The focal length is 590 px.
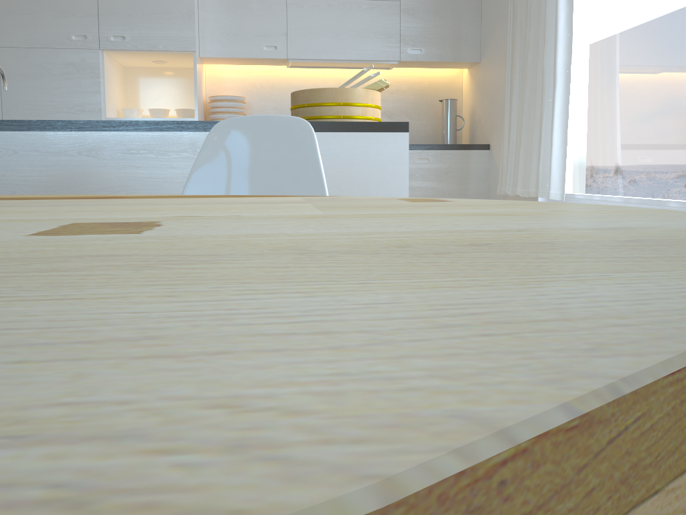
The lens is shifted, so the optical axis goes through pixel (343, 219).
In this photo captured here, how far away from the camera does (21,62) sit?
372cm

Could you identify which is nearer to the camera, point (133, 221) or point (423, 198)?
point (133, 221)

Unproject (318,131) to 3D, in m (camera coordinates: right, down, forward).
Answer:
(-0.09, -0.33, 2.21)

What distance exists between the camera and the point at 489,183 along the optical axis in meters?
4.19

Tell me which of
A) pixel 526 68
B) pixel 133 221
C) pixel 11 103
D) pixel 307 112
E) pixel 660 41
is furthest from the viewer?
pixel 11 103

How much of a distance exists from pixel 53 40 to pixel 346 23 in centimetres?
192

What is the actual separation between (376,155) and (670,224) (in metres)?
1.87

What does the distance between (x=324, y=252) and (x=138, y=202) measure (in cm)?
53

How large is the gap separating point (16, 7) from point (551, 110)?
3271 mm

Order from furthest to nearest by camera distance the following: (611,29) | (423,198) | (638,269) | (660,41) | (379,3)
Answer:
(379,3), (611,29), (660,41), (423,198), (638,269)

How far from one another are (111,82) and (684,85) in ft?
11.0

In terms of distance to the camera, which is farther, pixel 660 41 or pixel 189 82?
pixel 189 82

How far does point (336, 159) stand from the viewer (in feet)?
7.30

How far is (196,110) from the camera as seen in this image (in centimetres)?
390

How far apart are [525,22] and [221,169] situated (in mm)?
2566

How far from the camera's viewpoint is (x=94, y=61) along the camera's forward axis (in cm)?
378

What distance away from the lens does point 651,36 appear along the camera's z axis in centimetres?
256

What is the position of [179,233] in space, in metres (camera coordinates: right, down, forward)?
(-0.10, 0.01, 0.35)

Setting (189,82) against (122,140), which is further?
(189,82)

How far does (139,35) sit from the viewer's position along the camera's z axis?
150 inches

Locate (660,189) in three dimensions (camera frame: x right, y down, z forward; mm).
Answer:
(1348, -130, 2520)

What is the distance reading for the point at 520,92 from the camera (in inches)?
137

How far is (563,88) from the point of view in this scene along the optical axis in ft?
9.97
